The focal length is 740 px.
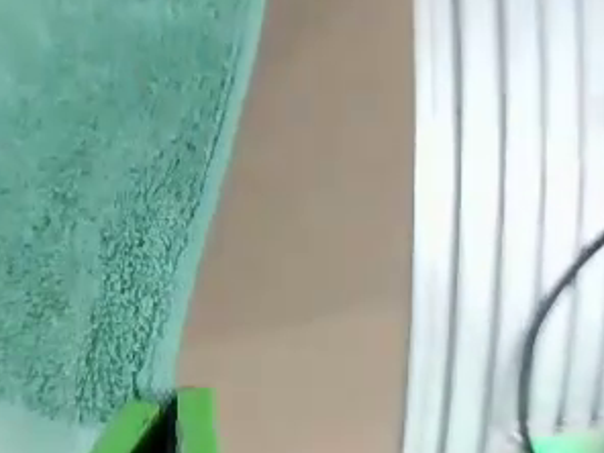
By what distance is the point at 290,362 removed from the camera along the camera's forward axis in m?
0.293

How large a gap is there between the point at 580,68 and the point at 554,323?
165 mm

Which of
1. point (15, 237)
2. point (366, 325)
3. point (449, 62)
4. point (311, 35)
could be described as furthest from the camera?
point (449, 62)

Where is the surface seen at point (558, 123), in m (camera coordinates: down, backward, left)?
(-0.065, -0.453, -0.165)

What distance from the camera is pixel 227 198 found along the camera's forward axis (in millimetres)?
278

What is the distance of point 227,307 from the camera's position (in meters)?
0.284

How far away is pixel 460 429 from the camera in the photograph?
0.470m

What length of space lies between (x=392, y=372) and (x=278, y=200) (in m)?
0.086

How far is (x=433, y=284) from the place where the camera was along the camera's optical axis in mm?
450

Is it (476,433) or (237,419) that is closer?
(237,419)

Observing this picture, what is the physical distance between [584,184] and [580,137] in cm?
3.0

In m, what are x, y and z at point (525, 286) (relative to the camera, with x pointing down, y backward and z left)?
(0.038, -0.464, -0.145)

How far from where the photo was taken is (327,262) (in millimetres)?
289

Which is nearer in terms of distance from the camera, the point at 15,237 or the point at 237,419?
the point at 15,237

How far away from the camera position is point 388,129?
0.286 m

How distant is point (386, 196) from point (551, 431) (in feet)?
0.935

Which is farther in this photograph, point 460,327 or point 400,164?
point 460,327

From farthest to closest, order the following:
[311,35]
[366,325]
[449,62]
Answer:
[449,62] > [366,325] > [311,35]

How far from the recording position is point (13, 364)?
0.834 ft

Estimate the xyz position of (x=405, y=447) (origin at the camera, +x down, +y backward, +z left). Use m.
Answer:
(0.142, -0.464, -0.070)

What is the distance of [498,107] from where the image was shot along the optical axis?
44.2 centimetres

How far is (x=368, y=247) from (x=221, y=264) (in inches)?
2.29

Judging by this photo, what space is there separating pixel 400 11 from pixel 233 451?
18.8cm
